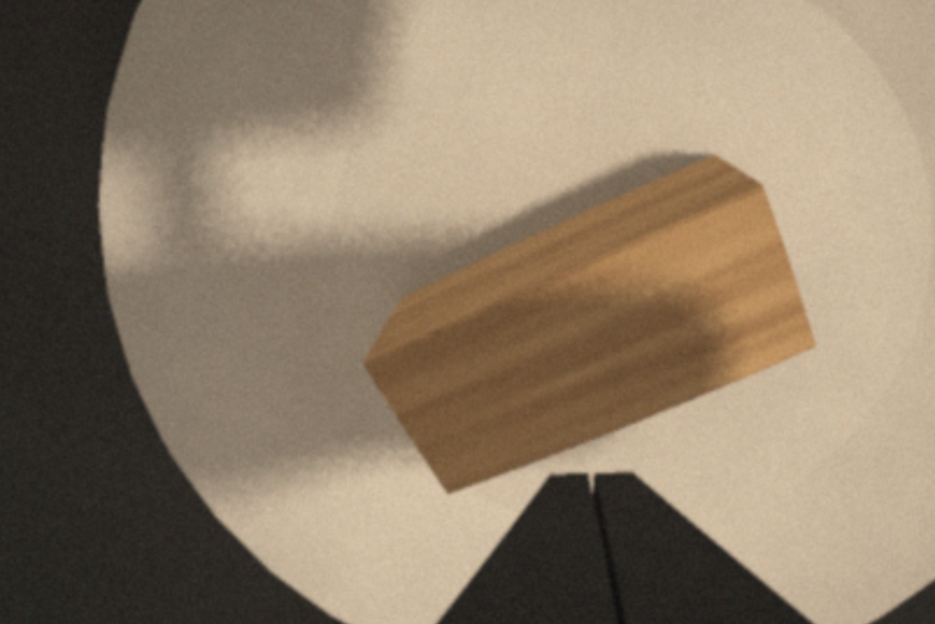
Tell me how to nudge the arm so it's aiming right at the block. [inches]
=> Right by 0.1 inches; up by 0.6 inches
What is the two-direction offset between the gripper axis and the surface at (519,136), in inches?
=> Left by 0.4 inches; up by 1.8 inches
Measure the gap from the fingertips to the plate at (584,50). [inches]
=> About 3.8 inches
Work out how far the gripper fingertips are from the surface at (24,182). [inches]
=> About 7.3 inches
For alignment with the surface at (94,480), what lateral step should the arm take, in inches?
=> Left by 6.4 inches
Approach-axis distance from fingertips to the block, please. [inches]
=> About 1.3 inches
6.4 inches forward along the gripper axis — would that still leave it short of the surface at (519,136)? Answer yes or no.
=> No
